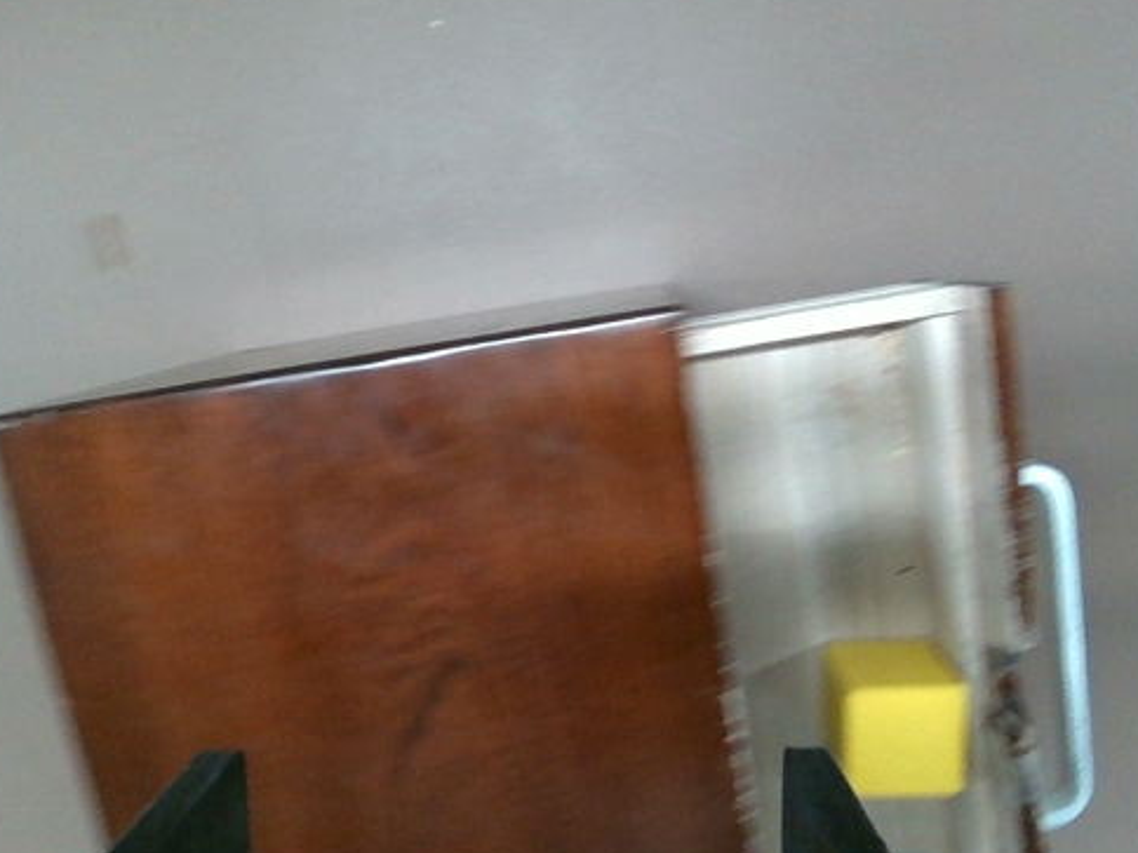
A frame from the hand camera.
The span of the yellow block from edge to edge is 5.7 centimeters.
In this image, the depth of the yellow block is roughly 37.1 centimeters.
